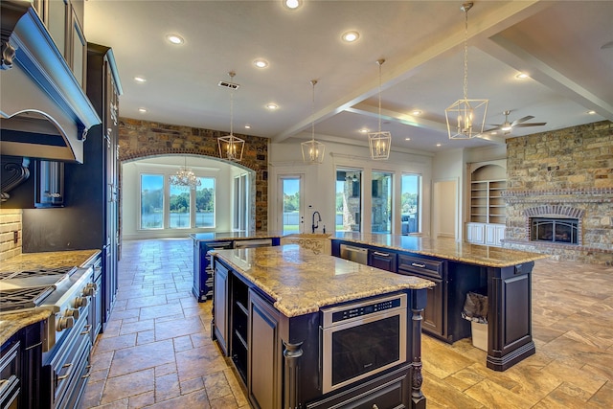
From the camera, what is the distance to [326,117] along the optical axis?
507 cm

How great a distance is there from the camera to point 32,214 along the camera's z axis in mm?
2480

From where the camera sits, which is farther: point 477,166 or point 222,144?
point 477,166

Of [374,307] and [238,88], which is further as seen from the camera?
[238,88]

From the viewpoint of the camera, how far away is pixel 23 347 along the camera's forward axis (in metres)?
1.11

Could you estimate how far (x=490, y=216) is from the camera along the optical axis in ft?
28.0

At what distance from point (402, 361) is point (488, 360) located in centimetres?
127

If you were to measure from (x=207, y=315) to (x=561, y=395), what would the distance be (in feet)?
11.1

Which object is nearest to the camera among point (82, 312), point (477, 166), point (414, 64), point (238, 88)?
point (82, 312)

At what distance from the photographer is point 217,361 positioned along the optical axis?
96.3 inches

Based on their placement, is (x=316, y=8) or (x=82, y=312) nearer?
(x=82, y=312)

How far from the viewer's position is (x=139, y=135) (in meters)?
5.82

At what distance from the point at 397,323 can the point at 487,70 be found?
3534 mm

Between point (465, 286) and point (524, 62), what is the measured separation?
8.25ft

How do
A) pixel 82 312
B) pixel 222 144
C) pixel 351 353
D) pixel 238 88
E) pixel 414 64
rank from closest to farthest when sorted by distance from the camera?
pixel 351 353 < pixel 82 312 < pixel 414 64 < pixel 238 88 < pixel 222 144

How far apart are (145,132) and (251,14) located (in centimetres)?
448

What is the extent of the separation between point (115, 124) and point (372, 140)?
329cm

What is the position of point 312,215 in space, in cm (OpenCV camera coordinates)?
(16, 30, 731)

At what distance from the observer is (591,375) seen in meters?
2.25

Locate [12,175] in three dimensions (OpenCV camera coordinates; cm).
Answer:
(-217, -21, 207)

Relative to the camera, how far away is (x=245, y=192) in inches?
323

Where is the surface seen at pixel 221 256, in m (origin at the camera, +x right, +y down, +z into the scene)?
(-0.74, 0.45, 2.44)

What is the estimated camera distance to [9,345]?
40.9 inches
